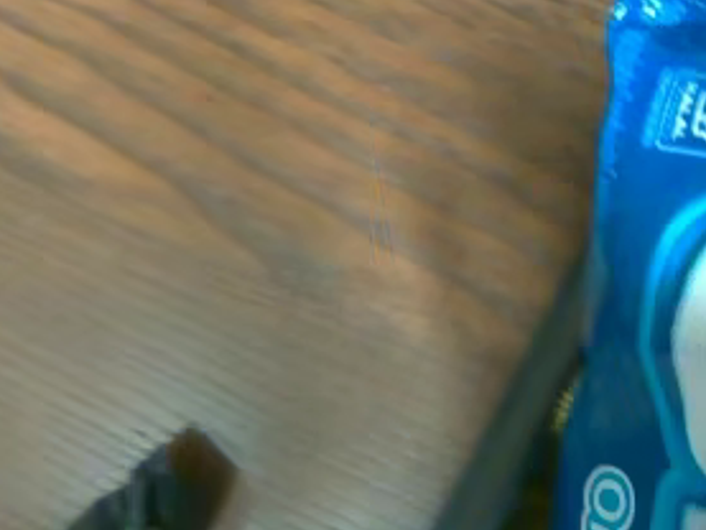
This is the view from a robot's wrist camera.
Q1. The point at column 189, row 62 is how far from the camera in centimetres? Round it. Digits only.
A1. 22

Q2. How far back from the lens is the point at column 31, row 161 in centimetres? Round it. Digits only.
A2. 23

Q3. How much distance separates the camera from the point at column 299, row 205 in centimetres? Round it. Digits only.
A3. 21

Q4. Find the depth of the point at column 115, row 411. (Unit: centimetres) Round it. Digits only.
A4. 22

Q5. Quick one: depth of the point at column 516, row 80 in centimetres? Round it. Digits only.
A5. 21

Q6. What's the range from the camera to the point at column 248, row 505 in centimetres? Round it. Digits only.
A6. 21

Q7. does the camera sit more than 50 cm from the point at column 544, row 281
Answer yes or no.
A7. no

